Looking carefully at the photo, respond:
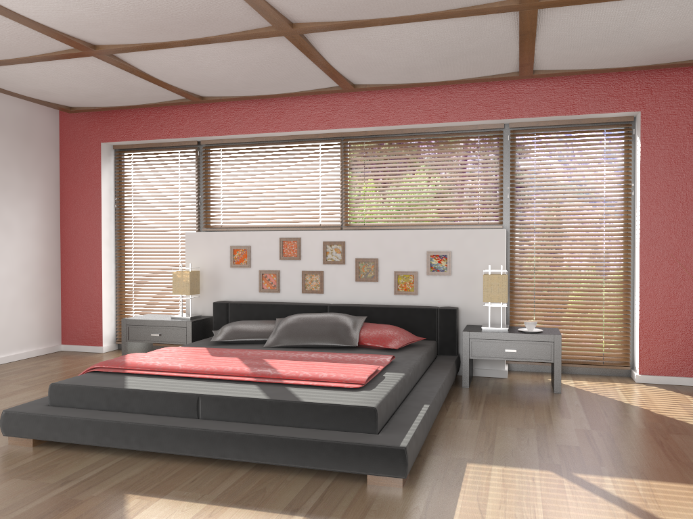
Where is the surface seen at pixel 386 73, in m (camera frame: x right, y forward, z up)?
(0.30, 4.42, 1.37)

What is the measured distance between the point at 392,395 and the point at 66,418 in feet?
5.48

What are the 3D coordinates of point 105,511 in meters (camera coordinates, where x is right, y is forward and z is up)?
(-0.96, 2.38, -1.00)

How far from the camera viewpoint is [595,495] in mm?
2534

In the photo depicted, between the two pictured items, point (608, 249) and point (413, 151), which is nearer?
point (608, 249)

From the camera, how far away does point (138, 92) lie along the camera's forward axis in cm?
500

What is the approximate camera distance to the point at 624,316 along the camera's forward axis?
4.85m

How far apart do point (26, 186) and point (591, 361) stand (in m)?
5.34

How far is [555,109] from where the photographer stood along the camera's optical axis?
15.7ft

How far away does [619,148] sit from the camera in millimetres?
4824

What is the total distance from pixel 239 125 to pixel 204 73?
1.18 m

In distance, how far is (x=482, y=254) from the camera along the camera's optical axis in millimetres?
4873

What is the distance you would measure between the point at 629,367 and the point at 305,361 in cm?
275

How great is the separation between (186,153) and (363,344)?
9.28 feet

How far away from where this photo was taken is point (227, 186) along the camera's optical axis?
5802mm

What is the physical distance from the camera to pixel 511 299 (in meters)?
5.10

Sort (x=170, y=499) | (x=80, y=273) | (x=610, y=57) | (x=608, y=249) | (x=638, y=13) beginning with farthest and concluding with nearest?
(x=80, y=273) → (x=608, y=249) → (x=610, y=57) → (x=638, y=13) → (x=170, y=499)

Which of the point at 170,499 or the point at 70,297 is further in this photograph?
the point at 70,297

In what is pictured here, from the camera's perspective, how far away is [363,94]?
5223 millimetres

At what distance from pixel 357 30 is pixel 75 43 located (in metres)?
1.82

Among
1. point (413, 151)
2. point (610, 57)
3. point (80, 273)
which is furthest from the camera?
point (80, 273)

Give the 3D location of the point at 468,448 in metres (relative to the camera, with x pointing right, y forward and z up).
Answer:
(0.64, 3.13, -0.99)
